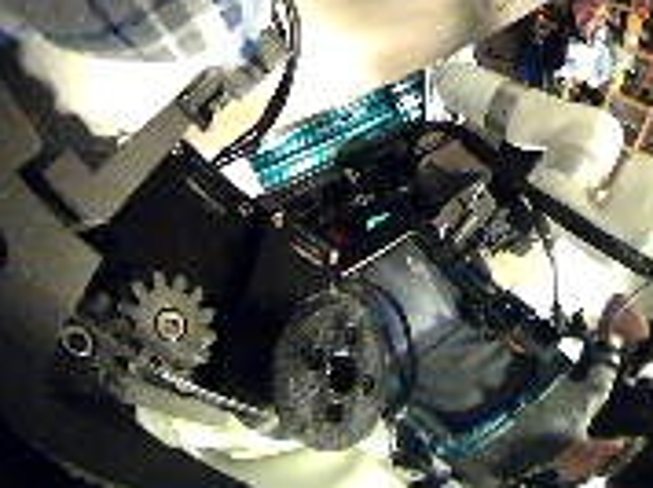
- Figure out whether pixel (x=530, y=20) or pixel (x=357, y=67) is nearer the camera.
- pixel (x=357, y=67)
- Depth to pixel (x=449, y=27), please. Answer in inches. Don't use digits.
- ten inches
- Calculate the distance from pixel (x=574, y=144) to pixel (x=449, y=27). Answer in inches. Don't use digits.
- nine inches
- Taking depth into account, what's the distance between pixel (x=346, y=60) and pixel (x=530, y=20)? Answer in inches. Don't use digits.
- ninety-one inches
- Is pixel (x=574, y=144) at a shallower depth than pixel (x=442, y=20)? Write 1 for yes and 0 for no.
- 0
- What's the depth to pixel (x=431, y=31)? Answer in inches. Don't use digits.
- ten inches
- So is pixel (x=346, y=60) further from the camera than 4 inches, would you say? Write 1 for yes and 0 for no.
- 1
